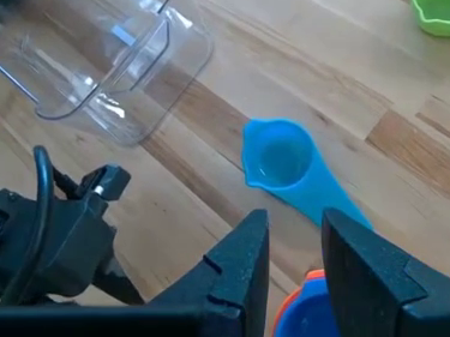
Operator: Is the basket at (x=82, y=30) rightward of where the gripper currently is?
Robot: no
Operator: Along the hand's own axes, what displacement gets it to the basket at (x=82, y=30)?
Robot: left by 225mm, up by 37mm and forward by 385mm
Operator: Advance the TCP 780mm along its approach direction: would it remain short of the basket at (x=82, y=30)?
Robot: no
